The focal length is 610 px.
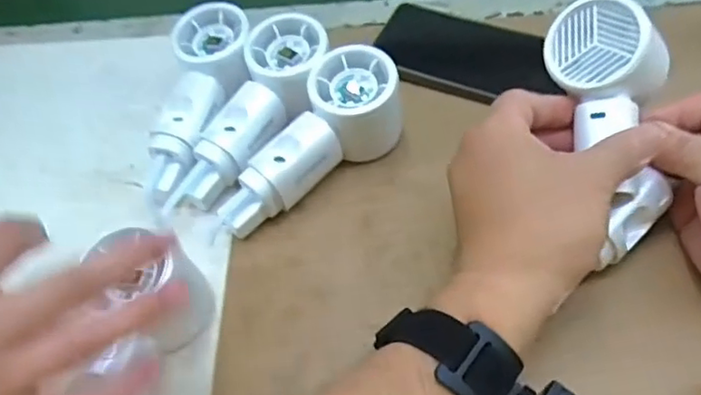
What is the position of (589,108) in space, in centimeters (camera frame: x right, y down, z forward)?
(13.6, -5.1, 35.0)

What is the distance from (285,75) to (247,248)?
121mm

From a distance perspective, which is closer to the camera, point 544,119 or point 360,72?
point 544,119

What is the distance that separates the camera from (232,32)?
45.0 centimetres

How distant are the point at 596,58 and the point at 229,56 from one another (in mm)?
235

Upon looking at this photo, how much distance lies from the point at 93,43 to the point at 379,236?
32.4cm

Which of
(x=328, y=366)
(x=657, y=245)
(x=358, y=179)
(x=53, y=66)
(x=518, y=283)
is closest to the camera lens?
(x=518, y=283)

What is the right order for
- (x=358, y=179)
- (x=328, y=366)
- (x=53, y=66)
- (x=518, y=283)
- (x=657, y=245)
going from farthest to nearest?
(x=53, y=66)
(x=358, y=179)
(x=657, y=245)
(x=328, y=366)
(x=518, y=283)

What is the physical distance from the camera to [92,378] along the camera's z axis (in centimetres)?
28.9

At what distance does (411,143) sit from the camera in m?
0.435

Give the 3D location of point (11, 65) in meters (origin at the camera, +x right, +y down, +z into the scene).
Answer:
(-0.295, -0.114, 0.530)

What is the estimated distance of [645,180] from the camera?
350 mm

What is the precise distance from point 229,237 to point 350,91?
125mm

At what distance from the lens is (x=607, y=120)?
1.131 feet

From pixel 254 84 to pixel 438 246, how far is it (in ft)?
0.548

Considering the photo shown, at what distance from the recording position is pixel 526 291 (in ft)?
0.924

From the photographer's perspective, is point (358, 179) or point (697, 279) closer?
point (697, 279)

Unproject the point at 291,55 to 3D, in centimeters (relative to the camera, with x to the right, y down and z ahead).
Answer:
(-4.2, -9.9, 42.9)

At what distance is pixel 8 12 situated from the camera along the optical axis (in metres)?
0.957

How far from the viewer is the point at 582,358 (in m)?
0.335

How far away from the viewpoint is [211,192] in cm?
40.6

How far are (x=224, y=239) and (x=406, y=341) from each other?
0.163 m
